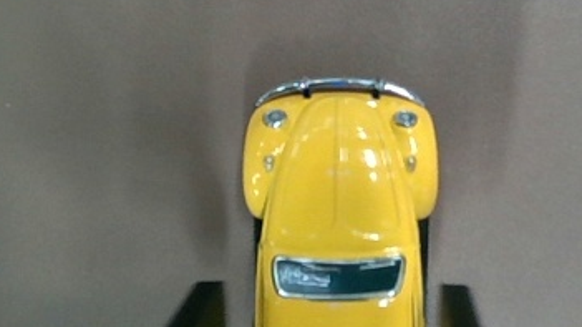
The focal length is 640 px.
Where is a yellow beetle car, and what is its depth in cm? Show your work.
Position in the image: (339, 155)
Edges: (256, 278), (423, 278)
Size in the image = 423 - 256 = 167 px
Actual size ≈ 3.8 cm
Depth = focal length × actual size / size in the image = 640 × 3.8 / 167 = 14.6 cm
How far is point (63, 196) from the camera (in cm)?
16.7
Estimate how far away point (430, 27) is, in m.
0.166
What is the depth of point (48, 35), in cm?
16.1
